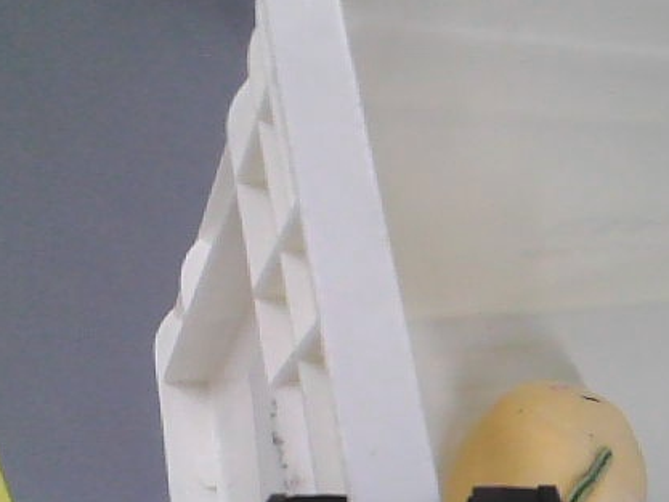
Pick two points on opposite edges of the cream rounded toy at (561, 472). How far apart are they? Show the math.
True span ≈ 8.1 cm
Endpoints: (456, 457), (646, 485)
Span in the image = √((646 − 456)² + (485 − 457)²) = 192 px
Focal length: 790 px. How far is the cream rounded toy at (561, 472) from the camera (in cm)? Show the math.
Distance = focal length × true span / span in the image = 790 × 8.1 / 192 = 33.3 cm
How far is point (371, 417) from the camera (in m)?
0.113
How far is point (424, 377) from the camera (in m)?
0.376
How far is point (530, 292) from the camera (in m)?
0.383
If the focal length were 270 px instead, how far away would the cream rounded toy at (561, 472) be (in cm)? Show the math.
Distance = focal length × true span / span in the image = 270 × 8.1 / 192 = 11.4 cm
